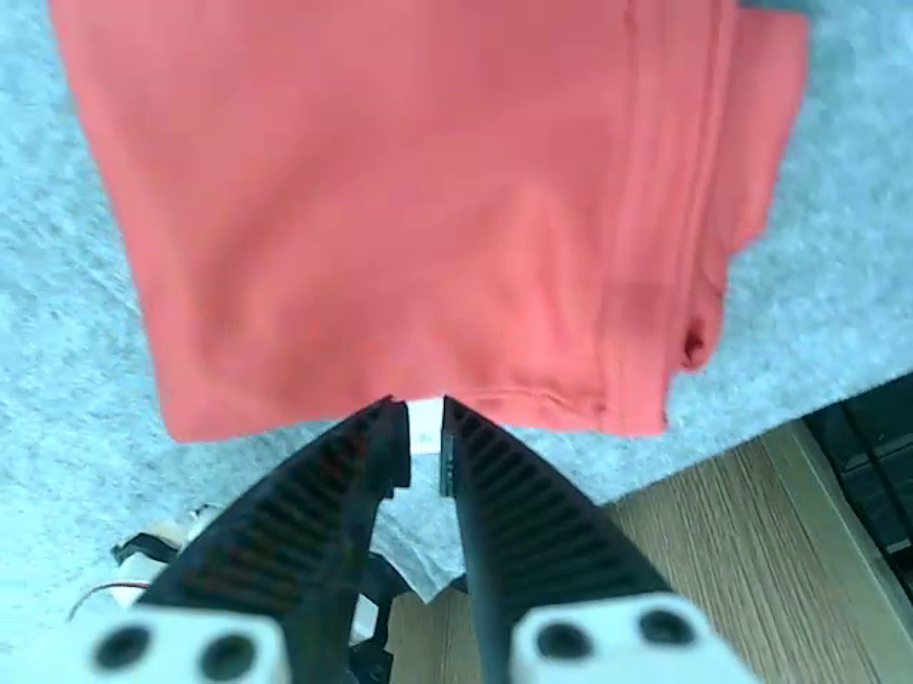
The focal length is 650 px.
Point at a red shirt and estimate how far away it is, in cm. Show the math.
Location: (385, 200)
Opposite edges: (119, 220), (763, 220)
Size in pixels = 763 - 119 = 644 px
Actual size ≈ 17.4 cm
Distance = focal length * actual size / size in pixels = 650 * 17.4 / 644 = 17.6 cm
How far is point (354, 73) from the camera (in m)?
0.155
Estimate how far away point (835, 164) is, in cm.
16.1
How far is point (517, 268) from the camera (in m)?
0.174
